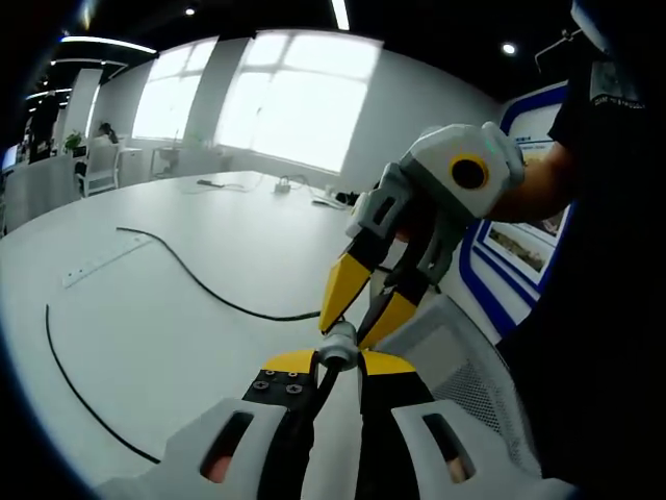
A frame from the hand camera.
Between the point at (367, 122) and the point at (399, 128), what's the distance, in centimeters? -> Approx. 33.6 cm
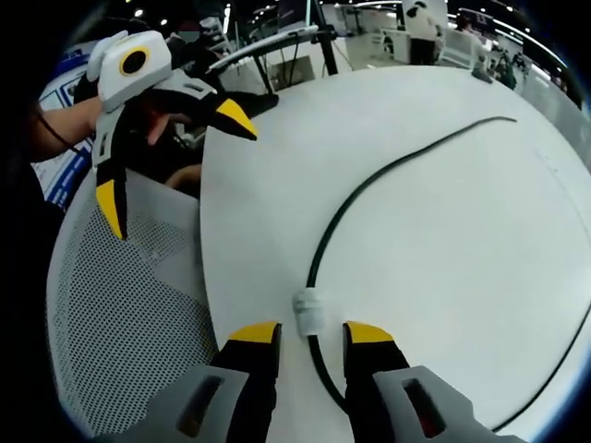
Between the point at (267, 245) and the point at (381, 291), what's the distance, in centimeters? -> Approx. 10.5 cm
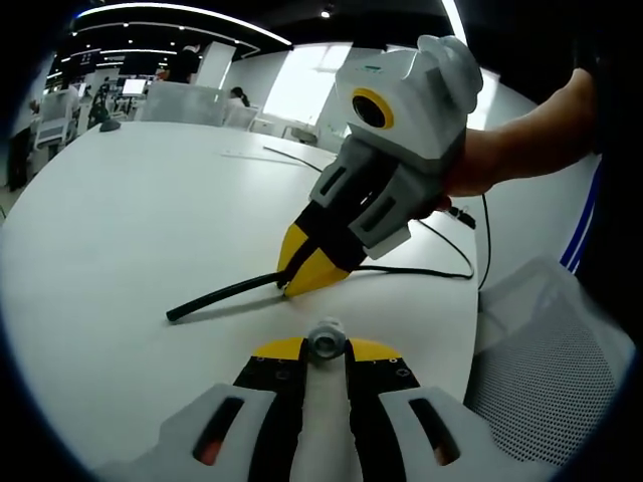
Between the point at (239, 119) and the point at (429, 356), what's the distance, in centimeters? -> Approx. 321.8 cm
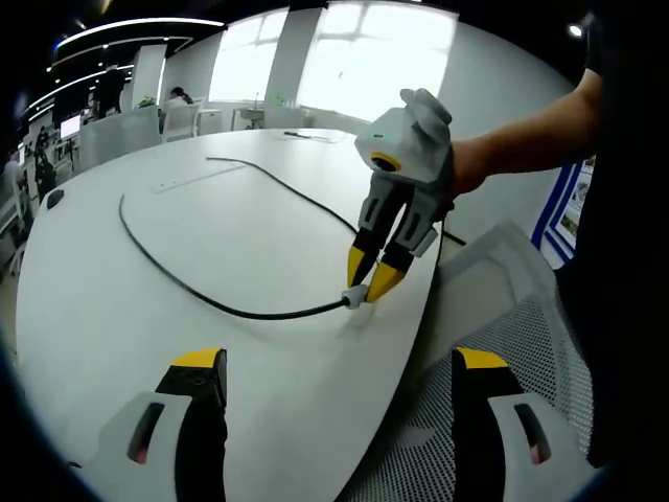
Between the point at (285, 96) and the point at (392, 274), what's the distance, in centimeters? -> Approx. 344.2 cm
